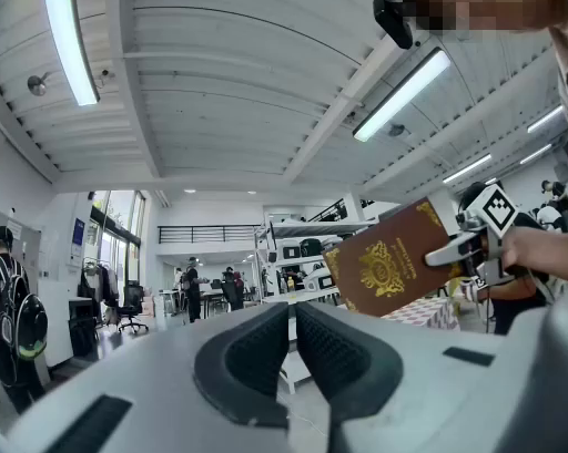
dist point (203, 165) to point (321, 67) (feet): 6.5
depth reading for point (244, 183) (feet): 8.2
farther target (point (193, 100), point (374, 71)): point (193, 100)
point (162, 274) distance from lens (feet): 23.0
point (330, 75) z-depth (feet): 3.9
